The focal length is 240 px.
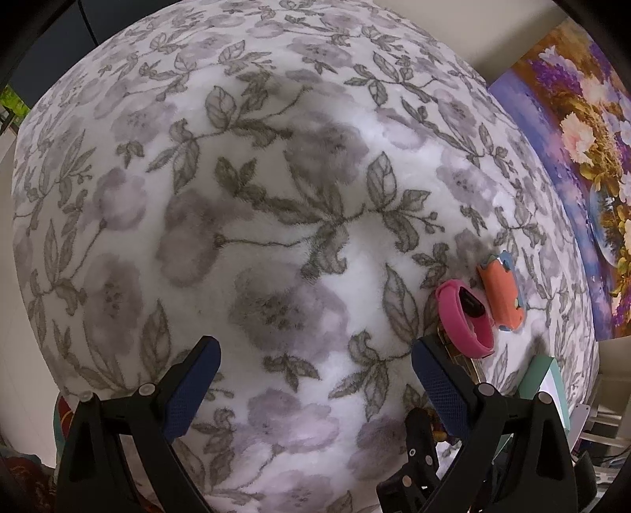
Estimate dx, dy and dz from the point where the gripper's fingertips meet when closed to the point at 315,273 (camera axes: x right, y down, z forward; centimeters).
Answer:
(0.1, -3.3, 2.1)

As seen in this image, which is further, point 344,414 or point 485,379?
point 485,379

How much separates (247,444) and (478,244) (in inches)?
9.57

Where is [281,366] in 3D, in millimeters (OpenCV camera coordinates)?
(-21, 59, 141)

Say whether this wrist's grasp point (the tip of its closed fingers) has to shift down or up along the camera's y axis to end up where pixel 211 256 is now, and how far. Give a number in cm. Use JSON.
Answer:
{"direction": "up", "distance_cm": 4.4}

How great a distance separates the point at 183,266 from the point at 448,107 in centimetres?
30.5

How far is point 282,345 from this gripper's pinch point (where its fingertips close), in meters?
0.025

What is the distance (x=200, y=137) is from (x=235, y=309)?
129 mm

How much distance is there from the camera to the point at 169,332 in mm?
131

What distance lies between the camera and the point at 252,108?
0.156 meters

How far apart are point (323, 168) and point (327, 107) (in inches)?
2.37

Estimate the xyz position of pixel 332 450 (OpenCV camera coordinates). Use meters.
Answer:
(0.013, 0.129, 0.139)

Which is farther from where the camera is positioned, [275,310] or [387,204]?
[387,204]

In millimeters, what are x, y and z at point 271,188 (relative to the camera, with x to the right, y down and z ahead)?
(-28, -55, 152)

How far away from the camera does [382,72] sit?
0.188m

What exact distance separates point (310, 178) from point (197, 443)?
0.204 m

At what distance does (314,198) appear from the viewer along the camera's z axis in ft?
0.513

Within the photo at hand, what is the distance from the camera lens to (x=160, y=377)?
126mm

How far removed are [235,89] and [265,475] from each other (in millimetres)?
306

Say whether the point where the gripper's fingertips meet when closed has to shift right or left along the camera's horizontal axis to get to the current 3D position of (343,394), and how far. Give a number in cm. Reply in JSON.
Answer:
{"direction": "right", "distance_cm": 1.9}

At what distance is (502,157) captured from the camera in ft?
0.674

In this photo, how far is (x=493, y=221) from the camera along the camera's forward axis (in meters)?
0.186

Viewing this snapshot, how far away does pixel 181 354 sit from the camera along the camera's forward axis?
13.1 cm

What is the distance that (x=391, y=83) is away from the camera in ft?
0.612
